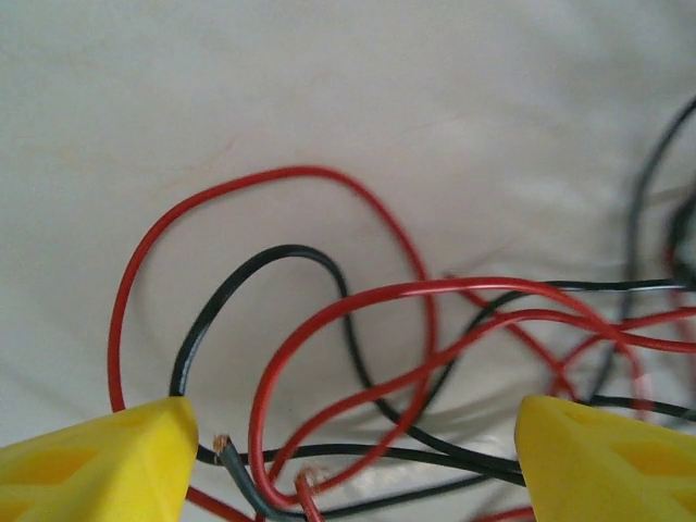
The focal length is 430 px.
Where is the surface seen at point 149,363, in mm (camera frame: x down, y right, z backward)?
(33, -63, -134)

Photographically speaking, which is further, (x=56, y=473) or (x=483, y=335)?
(x=483, y=335)

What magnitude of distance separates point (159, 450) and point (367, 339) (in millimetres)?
72

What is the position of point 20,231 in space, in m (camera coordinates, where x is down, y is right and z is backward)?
(-0.009, -0.102, -0.132)

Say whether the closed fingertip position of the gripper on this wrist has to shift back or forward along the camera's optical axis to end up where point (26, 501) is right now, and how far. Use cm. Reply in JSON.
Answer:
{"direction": "back", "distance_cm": 3.4}

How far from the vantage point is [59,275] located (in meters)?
0.132

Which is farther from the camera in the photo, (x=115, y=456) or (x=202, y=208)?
(x=202, y=208)

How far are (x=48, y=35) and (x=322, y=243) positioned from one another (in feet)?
0.350

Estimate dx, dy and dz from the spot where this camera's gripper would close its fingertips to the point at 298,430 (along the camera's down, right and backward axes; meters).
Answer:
(0.019, -0.017, -0.041)

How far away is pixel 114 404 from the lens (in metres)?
0.130

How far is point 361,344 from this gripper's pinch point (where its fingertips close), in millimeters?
44

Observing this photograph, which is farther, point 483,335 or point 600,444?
point 483,335

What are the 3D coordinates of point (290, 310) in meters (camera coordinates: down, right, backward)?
(0.016, -0.018, -0.136)

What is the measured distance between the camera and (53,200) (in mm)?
132

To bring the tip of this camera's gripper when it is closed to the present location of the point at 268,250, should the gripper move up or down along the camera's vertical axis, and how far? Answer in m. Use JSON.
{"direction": "up", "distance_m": 0.038}

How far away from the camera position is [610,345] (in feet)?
0.460

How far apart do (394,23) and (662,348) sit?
0.136 metres

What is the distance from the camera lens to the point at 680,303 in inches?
5.56

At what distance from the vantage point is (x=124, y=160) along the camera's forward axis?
5.23 inches

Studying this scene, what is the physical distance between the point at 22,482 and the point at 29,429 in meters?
0.090

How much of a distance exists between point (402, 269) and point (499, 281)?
3.0cm

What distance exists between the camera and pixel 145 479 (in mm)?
74

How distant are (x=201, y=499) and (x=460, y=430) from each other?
8.5 centimetres

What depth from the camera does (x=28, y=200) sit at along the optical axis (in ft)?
0.432

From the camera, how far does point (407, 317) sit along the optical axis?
137 millimetres
